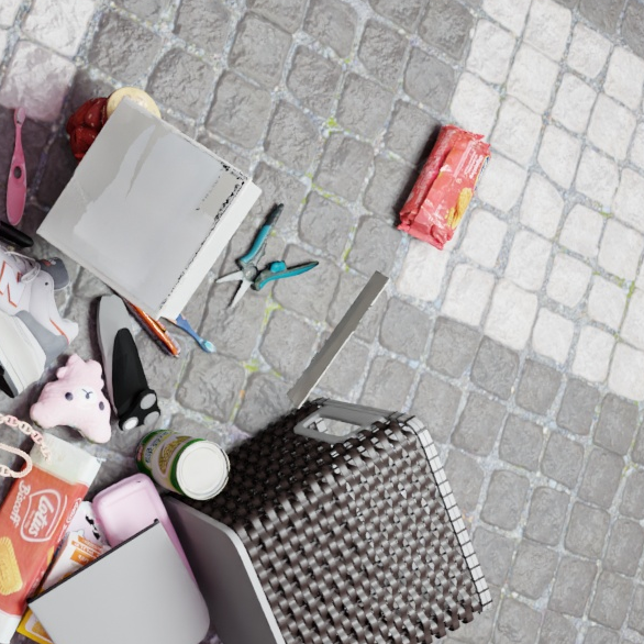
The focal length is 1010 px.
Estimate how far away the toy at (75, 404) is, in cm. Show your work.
Opposite edges: (91, 360), (92, 442)
Physical size parallel to the image plane ≈ 9.4 cm
Size in pixels = √((92 - 91)² + (442 - 360)²) = 82 px
Depth = focal length · physical size / size in pixels = 1010 · 9.4 / 82 = 115.8 cm
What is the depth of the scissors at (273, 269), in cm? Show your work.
Opposite edges: (233, 307), (310, 260)
Physical size parallel to the image plane ≈ 11.3 cm
Size in pixels = √((310 - 233)² + (307 - 260)²) = 90 px
Depth = focal length · physical size / size in pixels = 1010 · 11.3 / 90 = 126.8 cm
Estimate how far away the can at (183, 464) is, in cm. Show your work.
Opposite edges: (136, 449), (228, 479)
Physical size parallel to the image plane ≈ 11.1 cm
Size in pixels = √((228 - 136)² + (479 - 449)²) = 97 px
Depth = focal length · physical size / size in pixels = 1010 · 11.1 / 97 = 115.6 cm
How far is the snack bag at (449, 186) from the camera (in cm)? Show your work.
Opposite edges: (471, 131), (418, 239)
Physical size parallel to the image plane ≈ 16.0 cm
Size in pixels = √((471 - 418)² + (239 - 131)²) = 120 px
Depth = focal length · physical size / size in pixels = 1010 · 16.0 / 120 = 134.7 cm
